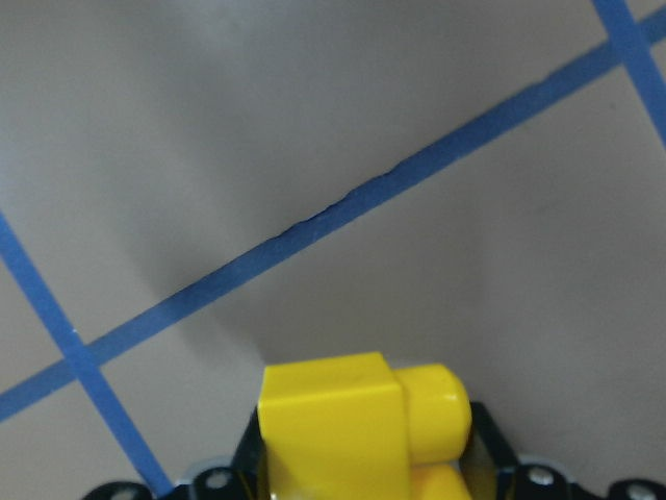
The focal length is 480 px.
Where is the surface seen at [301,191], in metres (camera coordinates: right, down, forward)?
(-0.013, -0.023, 0.181)

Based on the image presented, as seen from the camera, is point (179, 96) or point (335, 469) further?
point (179, 96)

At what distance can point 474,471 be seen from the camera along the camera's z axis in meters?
0.137

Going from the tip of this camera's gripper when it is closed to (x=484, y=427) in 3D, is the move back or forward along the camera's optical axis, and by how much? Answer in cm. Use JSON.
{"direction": "back", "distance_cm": 2.4}

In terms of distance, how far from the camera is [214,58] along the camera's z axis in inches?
6.97

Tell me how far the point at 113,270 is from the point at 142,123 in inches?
2.25

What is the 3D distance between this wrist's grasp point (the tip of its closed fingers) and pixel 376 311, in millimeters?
43

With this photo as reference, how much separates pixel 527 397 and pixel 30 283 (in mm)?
199

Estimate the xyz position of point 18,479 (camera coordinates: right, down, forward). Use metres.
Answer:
(-0.131, 0.094, 0.198)

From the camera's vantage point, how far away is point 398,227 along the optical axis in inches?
7.15

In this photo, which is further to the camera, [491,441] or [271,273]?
[271,273]

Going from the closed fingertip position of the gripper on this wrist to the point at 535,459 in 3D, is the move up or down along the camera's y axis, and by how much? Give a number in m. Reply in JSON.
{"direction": "down", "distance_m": 0.023}

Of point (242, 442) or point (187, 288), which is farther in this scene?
point (187, 288)

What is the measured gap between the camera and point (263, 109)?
0.586ft

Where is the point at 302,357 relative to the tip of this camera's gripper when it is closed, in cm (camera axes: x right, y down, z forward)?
(-2.6, -1.6, 2.9)

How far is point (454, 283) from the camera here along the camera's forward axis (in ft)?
0.601

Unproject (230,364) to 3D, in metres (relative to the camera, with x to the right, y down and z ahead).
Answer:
(-0.041, 0.044, 0.190)

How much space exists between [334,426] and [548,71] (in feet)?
0.467

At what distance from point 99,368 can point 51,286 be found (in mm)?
37

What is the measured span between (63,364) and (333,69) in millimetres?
155

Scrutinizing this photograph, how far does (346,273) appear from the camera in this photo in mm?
184

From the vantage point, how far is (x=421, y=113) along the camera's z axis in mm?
176

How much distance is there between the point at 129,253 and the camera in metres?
0.186

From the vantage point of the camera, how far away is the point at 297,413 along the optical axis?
0.406 ft

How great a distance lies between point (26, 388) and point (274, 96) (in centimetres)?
15.2
